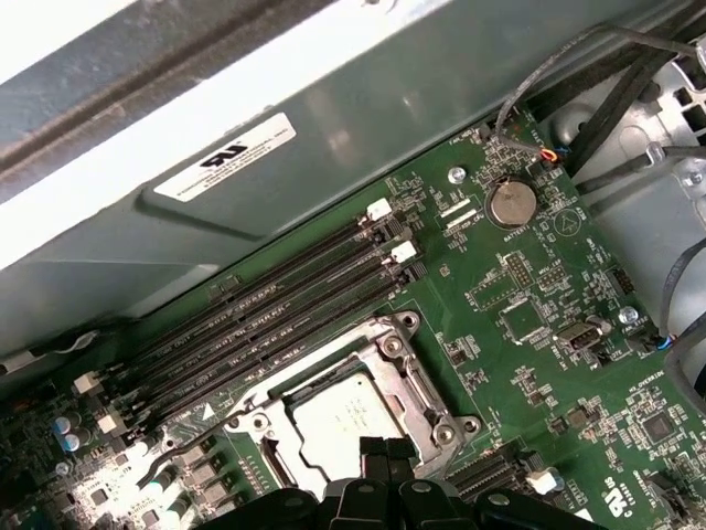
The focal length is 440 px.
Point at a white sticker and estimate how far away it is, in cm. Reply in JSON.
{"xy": [248, 148], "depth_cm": 9.1}
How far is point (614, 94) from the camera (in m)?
0.20
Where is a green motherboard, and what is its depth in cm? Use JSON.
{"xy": [535, 342], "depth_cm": 19.9}
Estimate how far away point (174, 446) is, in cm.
20.4
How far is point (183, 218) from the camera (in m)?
0.11
